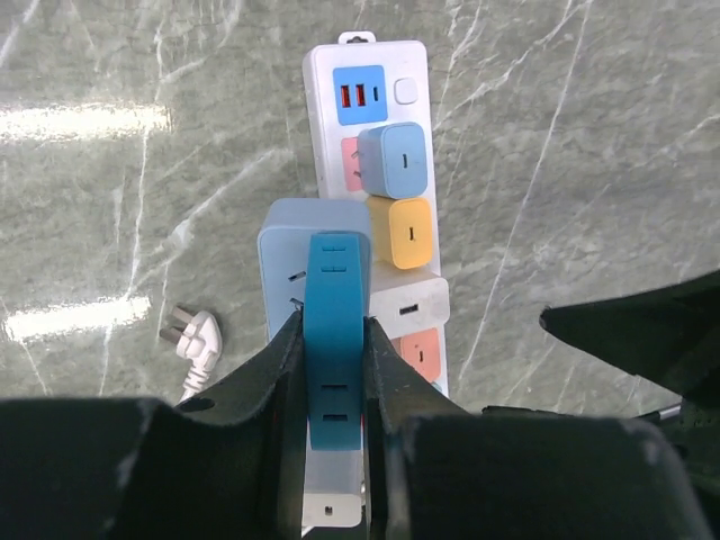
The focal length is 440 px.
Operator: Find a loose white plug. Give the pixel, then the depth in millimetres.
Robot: (192, 339), 305 mm
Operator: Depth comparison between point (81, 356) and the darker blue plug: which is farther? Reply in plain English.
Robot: Of point (81, 356) and the darker blue plug, the more remote from the camera is point (81, 356).
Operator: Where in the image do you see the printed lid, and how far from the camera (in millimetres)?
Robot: I don't see a printed lid.
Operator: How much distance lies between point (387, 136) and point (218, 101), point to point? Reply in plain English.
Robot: Measured point to point, point (387, 136) and point (218, 101) are 115 mm apart.
